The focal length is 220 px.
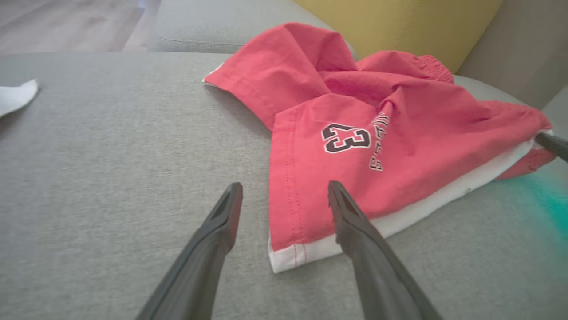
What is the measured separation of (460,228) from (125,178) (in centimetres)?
25.0

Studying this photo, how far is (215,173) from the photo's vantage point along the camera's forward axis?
0.16 meters

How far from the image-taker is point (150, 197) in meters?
0.14

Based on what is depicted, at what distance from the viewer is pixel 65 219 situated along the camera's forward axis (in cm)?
12.0

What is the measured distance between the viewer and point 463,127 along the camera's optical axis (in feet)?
0.68

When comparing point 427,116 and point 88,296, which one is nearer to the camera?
point 88,296

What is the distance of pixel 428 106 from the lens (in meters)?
0.20

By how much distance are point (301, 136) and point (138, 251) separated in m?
0.13

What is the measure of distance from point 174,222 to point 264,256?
58 millimetres

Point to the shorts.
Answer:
[337, 177]

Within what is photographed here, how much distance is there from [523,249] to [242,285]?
226mm

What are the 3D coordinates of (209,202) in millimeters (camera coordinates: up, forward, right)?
(-21, 142, -49)

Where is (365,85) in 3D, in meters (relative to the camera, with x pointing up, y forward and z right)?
(0.080, 0.205, 0.077)

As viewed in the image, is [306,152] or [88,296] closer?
[88,296]

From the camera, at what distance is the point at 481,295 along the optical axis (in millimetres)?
139

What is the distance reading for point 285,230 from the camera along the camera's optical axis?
12.6 cm

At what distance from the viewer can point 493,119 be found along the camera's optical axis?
20.3cm

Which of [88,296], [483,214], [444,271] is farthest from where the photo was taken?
[483,214]
